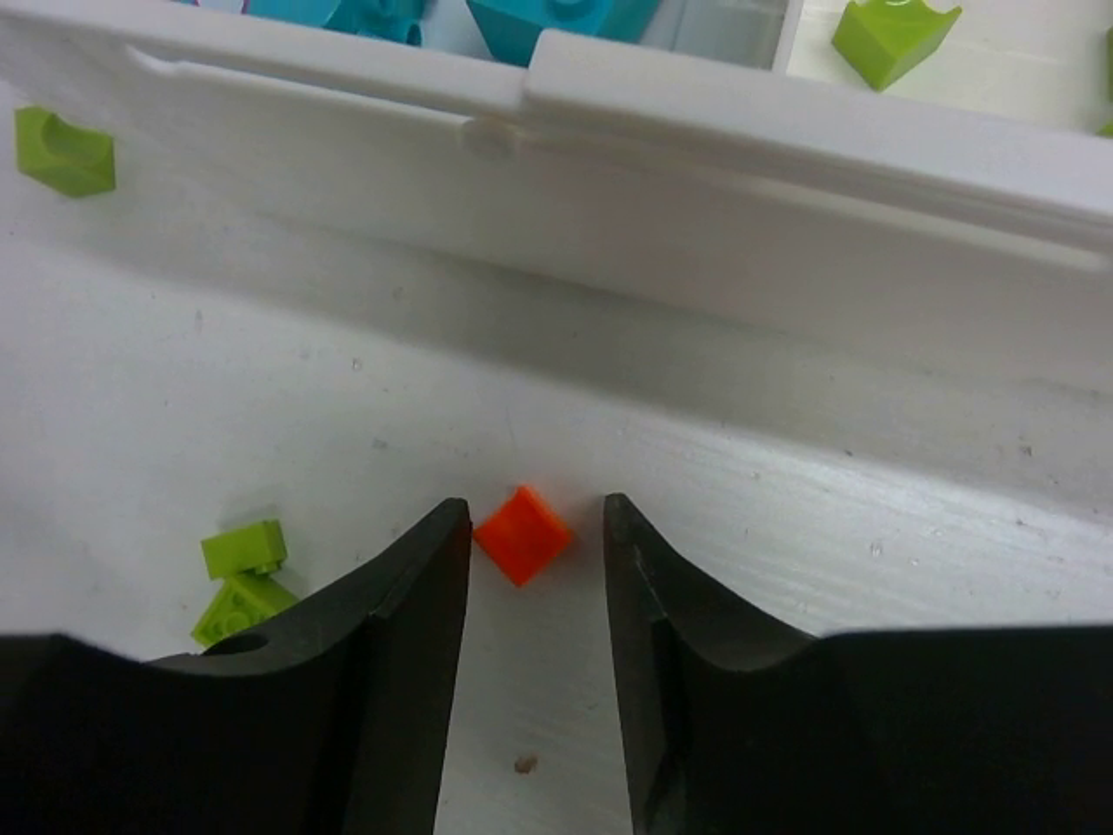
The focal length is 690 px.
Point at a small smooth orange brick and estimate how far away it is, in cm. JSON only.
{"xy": [524, 538], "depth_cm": 15.2}
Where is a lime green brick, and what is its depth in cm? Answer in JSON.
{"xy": [59, 155], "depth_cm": 16.3}
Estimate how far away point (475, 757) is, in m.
0.15
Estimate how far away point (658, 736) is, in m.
0.07
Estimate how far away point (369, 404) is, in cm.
16.2
